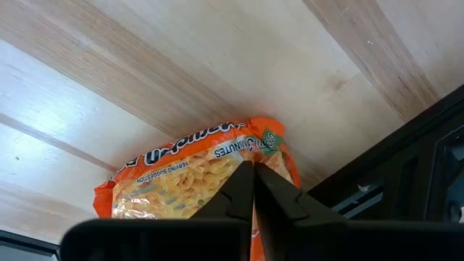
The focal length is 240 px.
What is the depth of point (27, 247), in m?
0.175
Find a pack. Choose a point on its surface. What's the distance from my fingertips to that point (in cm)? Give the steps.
Where the fingertips would meet: pixel (255, 172), depth: about 10.9 cm
Pack: pixel (196, 181), depth: about 10.6 cm
Forward = object depth - fingertip depth = 10.6 - 10.9 = -0.3 cm
Right of the fingertips: about -2.7 cm
Down from the fingertips: about 0.4 cm
Distance = sqrt(forward^2 + right^2 + down^2) = sqrt((-0.3)^2 + (-2.7)^2 + 0.4^2) = 2.7 cm
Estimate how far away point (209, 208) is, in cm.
6.3
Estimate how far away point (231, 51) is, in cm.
10.2
